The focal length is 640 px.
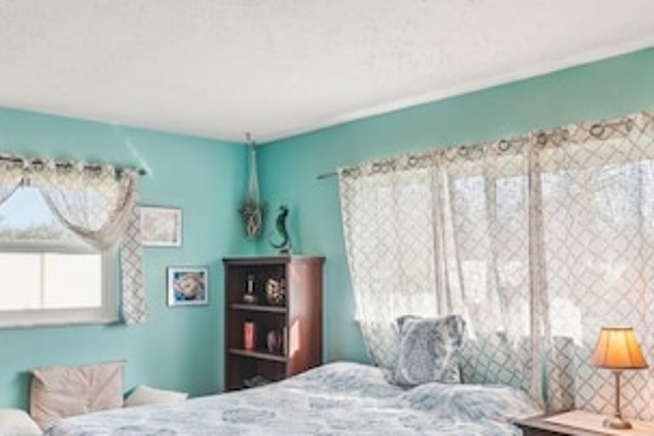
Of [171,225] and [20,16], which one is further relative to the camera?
[171,225]

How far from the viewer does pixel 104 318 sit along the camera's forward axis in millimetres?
4421

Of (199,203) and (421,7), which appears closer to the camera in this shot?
(421,7)

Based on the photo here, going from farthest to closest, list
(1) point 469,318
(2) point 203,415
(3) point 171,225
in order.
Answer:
1. (3) point 171,225
2. (1) point 469,318
3. (2) point 203,415

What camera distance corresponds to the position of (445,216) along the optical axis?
3993 millimetres

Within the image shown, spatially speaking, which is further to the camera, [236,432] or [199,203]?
[199,203]

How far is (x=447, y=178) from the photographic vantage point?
158 inches

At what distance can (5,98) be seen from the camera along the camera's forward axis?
382 cm

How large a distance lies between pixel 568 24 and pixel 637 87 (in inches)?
22.5

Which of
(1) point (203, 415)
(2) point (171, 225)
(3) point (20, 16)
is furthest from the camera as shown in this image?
(2) point (171, 225)

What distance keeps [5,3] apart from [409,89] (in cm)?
233

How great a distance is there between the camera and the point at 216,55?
10.6 ft

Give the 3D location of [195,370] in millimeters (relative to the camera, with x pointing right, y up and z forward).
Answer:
(-1050, -1204, 4891)

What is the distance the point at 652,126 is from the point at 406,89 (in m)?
1.33

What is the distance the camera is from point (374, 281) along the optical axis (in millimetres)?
4368

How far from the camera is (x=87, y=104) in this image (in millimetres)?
4021

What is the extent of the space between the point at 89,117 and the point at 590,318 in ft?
10.9

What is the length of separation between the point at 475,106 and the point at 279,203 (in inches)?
72.3

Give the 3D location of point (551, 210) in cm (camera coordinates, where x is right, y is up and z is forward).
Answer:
(115, 2, 357)

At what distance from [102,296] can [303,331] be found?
1480 millimetres

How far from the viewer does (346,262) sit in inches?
182

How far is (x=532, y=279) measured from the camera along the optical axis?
3.57 metres

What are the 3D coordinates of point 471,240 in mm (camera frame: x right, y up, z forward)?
(815, -145, 3890)
